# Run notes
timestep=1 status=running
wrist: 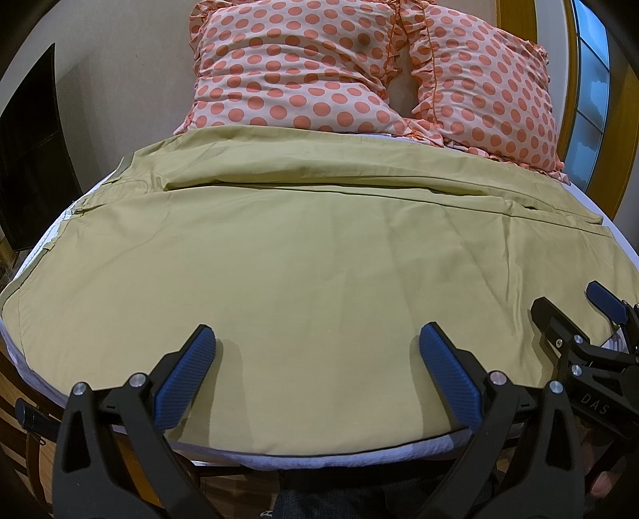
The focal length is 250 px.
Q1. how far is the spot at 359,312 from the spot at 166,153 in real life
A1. Just about 40.7 cm.

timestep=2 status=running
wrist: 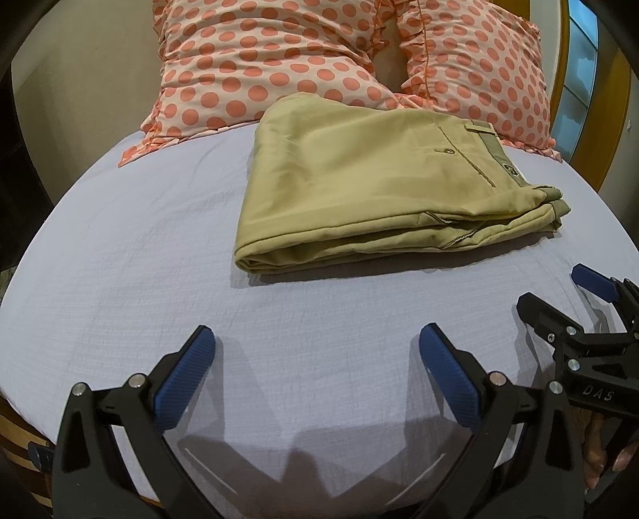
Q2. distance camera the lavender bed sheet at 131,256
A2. Maybe 14.8 cm.

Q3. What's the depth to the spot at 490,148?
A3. Somewhere near 23.7 cm.

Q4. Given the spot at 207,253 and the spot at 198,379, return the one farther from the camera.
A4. It would be the spot at 207,253.

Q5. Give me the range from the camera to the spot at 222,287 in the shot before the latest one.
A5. It's 13.7 cm away.

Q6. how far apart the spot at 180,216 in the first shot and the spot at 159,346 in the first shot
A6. approx 12.6 cm

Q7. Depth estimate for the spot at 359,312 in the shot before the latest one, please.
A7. Around 12.4 cm.

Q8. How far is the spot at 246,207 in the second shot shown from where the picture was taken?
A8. 13.7 cm from the camera.

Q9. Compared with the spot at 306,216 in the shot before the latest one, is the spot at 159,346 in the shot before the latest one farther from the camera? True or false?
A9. False

